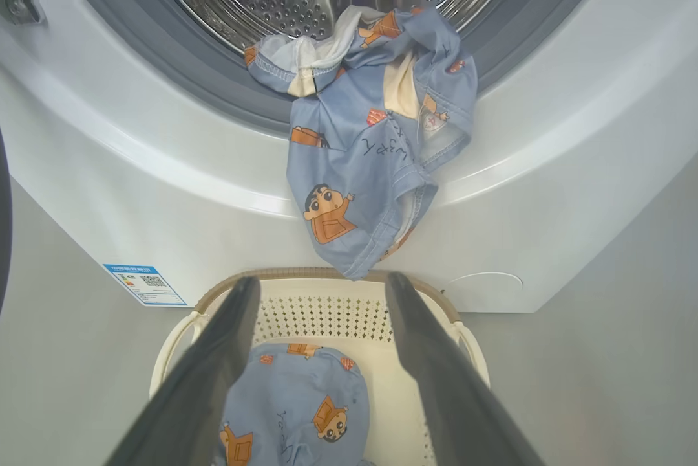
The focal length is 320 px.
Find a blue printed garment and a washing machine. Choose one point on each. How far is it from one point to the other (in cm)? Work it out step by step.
Blue printed garment: pixel (382, 78), depth ~ 22.3 cm
Washing machine: pixel (143, 125), depth ~ 24.6 cm
Offset in the image plane ~ 18.2 cm
Depth offset = 24.6 - 22.3 = 2.3 cm
Distance = sqrt(offset in the image plane**2 + depth offset**2) = sqrt(18.2**2 + 2.3**2) = 18.3 cm
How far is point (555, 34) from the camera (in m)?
0.186
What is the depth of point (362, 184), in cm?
22.7
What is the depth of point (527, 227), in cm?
29.2
